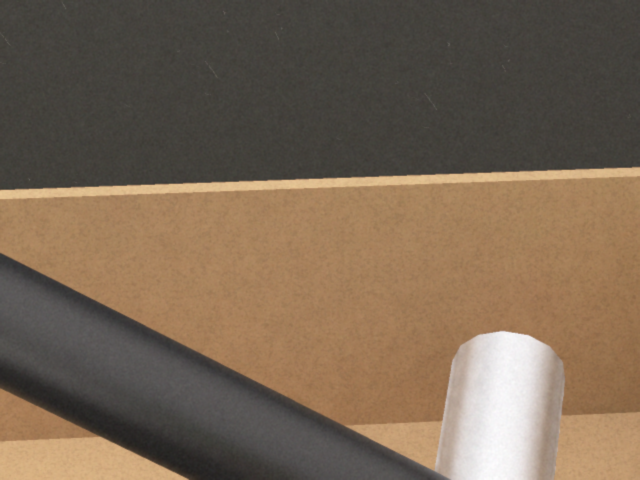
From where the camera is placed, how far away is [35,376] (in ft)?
1.253

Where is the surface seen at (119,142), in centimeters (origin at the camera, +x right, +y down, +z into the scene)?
(-9.8, -4.8, 94.2)

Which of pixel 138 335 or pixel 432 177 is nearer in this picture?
pixel 138 335

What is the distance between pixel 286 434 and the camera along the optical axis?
395mm

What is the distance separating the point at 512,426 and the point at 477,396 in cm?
1.2

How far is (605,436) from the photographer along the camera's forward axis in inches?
19.76

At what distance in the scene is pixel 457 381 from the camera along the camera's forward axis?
44.5 cm

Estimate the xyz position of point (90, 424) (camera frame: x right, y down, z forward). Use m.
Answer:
(-0.046, 0.037, 0.389)

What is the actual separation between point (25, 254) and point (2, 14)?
0.477m

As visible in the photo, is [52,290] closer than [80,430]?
Yes

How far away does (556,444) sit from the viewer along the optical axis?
0.439m

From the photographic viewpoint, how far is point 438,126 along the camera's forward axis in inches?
34.79

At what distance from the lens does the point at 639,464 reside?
49.2 centimetres

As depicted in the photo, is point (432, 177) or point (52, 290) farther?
point (432, 177)

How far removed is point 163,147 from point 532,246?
0.475 meters

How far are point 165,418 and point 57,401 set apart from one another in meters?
0.022

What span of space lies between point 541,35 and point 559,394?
421 mm

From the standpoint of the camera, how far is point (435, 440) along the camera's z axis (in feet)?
1.640

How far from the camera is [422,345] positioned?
49.4cm

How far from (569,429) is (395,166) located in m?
0.407

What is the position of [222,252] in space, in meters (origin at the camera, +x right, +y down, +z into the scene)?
(-0.024, 0.003, 0.475)
